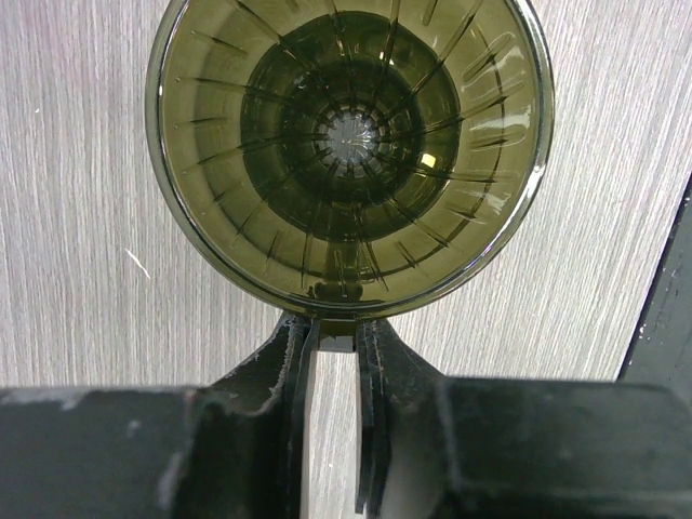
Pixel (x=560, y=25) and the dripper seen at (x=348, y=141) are 17.9 cm apart.
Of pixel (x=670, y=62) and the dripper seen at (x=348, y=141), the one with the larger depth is pixel (x=670, y=62).
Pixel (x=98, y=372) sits 31.8 cm from the camera.
